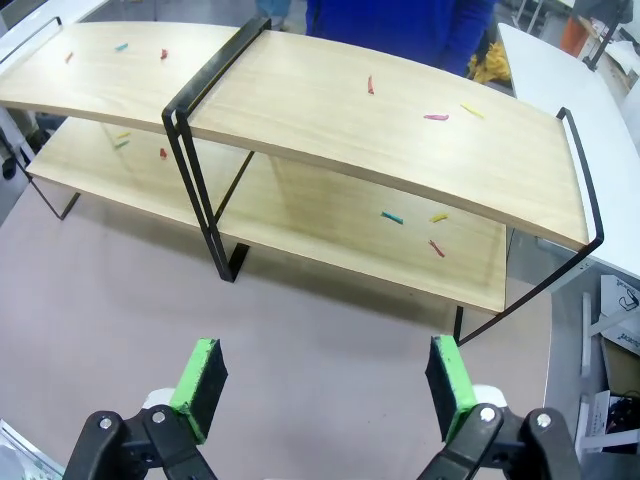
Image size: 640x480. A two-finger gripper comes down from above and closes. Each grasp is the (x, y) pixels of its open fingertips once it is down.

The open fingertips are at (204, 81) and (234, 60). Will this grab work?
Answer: No

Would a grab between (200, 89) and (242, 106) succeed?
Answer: No

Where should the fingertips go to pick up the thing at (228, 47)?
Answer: [[209, 56], [252, 62]]

